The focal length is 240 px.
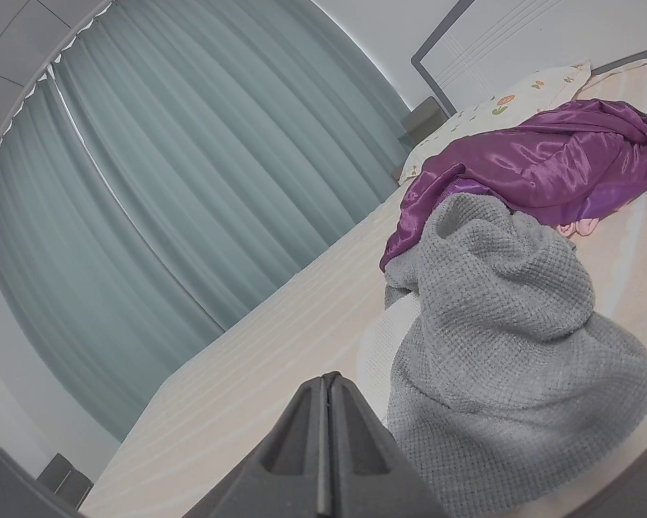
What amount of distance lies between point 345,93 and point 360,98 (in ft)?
0.30

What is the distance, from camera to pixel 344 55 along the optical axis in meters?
1.20

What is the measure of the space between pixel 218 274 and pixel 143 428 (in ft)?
2.80

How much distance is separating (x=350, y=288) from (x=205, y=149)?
46.58 inches

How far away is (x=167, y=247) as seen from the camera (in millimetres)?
1244

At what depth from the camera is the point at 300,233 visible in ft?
4.33

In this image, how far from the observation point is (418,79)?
1.05 metres

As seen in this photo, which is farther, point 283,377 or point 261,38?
point 261,38

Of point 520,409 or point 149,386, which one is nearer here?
point 520,409

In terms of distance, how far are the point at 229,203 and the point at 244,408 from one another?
1120 millimetres

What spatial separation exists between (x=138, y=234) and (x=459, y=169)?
62.68 inches

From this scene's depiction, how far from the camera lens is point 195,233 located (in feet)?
4.11

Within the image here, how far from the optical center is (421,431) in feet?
0.38

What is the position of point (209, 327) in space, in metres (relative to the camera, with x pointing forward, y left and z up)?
(1.336, 0.682, -0.409)

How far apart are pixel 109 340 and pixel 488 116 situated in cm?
227.7

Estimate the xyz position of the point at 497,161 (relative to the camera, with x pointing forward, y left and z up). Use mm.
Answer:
(186, -162, 90)

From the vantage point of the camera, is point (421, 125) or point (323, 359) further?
point (421, 125)

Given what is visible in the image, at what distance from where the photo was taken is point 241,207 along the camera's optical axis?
49.63 inches

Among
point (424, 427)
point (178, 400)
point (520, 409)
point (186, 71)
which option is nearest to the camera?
point (520, 409)

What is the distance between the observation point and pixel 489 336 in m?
0.10

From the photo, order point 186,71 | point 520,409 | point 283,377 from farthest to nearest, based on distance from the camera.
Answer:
point 186,71 > point 283,377 > point 520,409

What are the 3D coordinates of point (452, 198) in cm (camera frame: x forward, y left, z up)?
(14.9, -8.7, 4.0)

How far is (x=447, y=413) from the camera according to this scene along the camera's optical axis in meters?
0.11
